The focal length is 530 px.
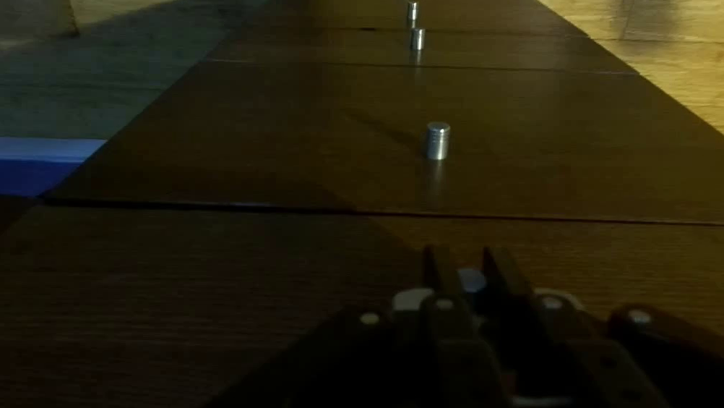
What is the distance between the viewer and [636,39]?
1.13 meters

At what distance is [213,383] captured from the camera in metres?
0.15

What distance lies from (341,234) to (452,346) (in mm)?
113

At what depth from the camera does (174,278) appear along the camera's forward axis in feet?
0.61

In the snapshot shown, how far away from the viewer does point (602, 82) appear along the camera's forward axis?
15.55 inches

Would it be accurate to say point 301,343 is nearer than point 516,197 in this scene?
Yes

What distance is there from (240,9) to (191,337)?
1.12m

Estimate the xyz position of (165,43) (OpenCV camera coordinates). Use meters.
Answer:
(-0.437, -0.358, 1.202)

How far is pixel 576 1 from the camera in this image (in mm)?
1102

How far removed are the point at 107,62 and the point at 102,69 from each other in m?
0.02

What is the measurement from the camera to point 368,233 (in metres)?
0.21

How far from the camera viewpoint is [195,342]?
15.9 centimetres

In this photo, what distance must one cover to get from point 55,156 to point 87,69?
23.8 centimetres

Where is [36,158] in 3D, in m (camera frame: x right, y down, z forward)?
(-0.795, -0.110, 1.313)

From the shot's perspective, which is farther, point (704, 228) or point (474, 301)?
point (704, 228)

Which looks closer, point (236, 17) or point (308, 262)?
point (308, 262)

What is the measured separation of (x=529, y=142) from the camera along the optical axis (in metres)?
0.29

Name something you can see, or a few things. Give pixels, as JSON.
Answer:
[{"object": "small silvery knob", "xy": [473, 281]}]
